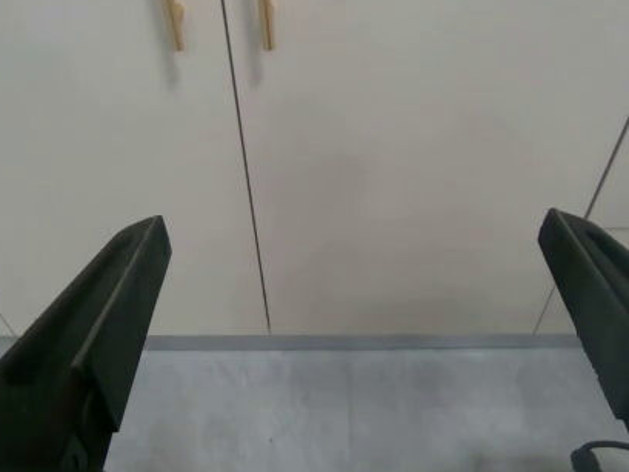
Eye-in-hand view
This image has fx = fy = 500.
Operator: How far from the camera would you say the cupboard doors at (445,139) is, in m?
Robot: Approximately 0.525m.
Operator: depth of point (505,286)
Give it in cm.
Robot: I'd estimate 67.8cm.
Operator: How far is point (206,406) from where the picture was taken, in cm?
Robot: That's 75.7cm.
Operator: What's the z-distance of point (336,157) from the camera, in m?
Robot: Somewhere near 0.539m.
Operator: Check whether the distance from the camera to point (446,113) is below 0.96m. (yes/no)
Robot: yes
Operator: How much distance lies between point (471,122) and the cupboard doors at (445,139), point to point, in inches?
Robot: ~1.2in
